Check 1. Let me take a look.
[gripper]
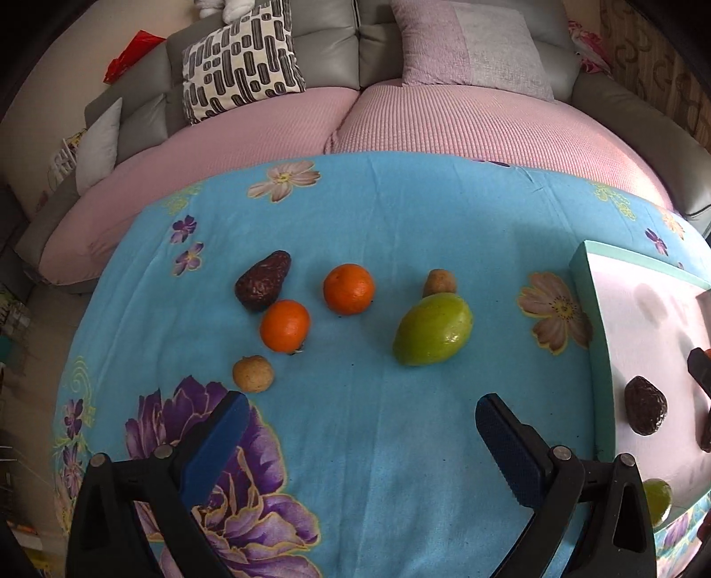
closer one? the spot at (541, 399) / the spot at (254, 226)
The spot at (541, 399).
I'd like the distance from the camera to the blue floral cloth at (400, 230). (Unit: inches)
8.8 inches from the camera.
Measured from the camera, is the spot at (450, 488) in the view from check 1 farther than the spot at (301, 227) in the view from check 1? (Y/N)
N
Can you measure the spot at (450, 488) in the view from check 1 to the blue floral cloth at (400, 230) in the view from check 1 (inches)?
7.8 inches or so.
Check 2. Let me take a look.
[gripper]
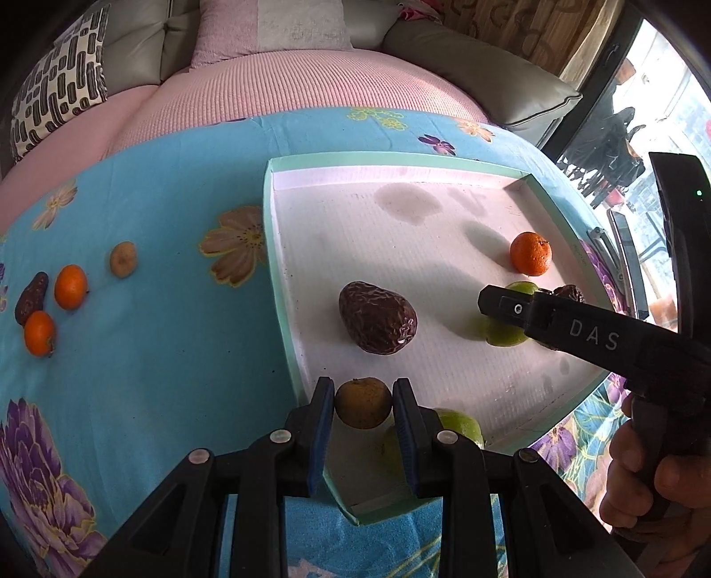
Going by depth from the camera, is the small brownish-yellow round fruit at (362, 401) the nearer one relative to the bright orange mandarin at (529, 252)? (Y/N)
Y
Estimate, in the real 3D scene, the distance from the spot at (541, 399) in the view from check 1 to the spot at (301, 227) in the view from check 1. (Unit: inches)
Estimated: 9.4 inches.
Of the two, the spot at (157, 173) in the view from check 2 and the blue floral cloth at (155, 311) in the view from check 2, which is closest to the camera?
Closer: the blue floral cloth at (155, 311) in the view from check 2
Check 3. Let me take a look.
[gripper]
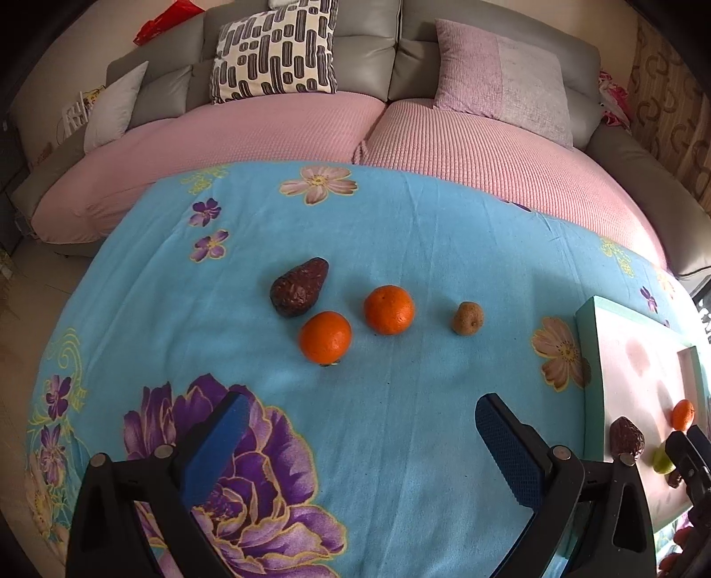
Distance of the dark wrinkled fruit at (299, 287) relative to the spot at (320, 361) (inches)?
approx 2.2 inches
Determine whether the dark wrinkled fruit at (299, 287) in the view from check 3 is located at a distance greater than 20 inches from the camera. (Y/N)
N
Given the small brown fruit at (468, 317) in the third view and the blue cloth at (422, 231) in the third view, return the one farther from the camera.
The blue cloth is the more distant one.
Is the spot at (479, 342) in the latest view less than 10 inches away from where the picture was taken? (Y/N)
Y
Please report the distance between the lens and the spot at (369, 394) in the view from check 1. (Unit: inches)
6.4 inches.
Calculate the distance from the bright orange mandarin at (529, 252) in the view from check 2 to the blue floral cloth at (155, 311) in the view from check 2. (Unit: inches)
11.0 inches
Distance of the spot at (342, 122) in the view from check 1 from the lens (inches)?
It's about 19.6 inches away.
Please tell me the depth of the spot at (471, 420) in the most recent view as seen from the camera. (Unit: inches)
Roughly 6.5 inches from the viewpoint.
